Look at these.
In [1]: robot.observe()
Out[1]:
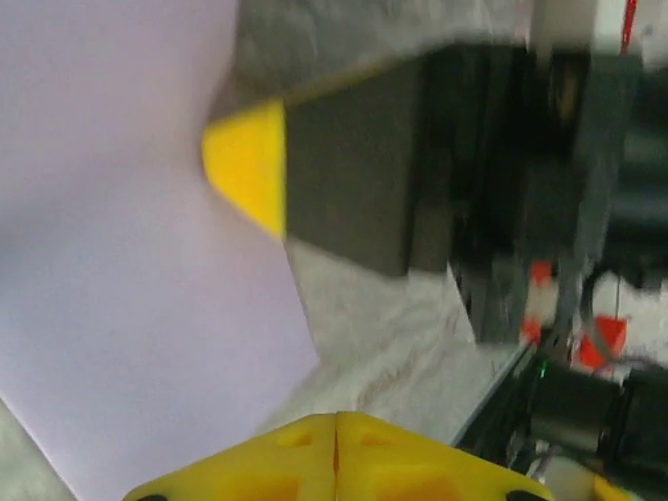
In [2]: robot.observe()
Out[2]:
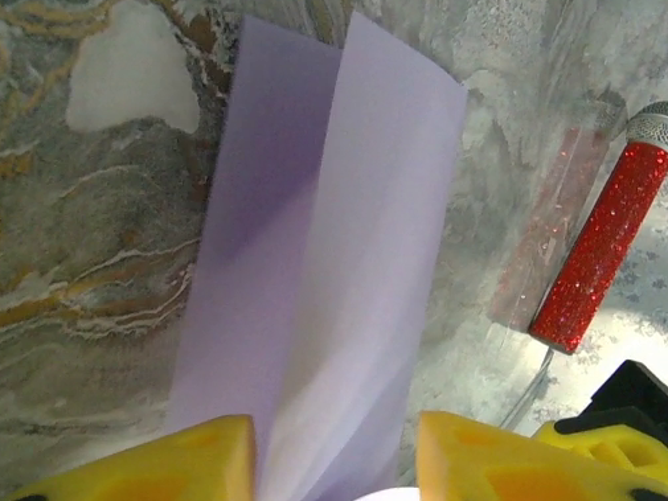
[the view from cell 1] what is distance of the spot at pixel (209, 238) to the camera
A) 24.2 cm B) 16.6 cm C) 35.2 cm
B
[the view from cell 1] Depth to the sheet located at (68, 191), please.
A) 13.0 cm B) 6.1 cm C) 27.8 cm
A
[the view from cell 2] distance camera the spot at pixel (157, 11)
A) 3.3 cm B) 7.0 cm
B
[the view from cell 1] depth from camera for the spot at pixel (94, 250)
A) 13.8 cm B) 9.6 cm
A
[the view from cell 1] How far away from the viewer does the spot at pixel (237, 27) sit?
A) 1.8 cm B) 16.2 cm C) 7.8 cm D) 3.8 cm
B
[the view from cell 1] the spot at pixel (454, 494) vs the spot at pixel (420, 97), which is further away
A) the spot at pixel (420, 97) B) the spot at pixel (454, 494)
A
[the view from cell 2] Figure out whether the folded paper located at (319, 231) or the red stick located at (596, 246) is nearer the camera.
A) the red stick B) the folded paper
B
